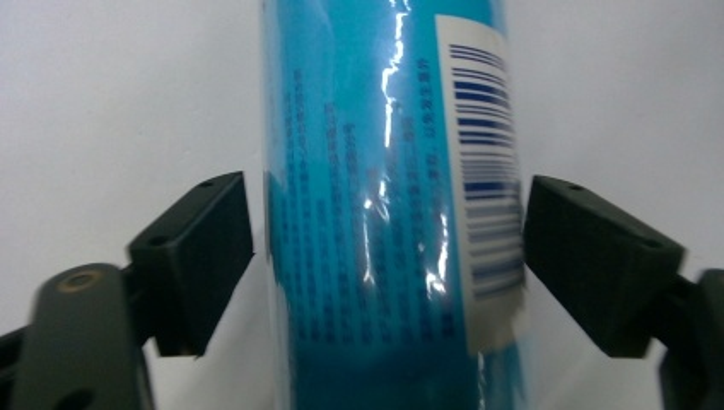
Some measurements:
Is there a blue can in view?
=> Yes.
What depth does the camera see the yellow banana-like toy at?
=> I'd need a view that shows the yellow banana-like toy, and this one doesn't.
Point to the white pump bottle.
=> I can't see the white pump bottle here.
Where in the image can you see the white barcode label?
=> column 482, row 171
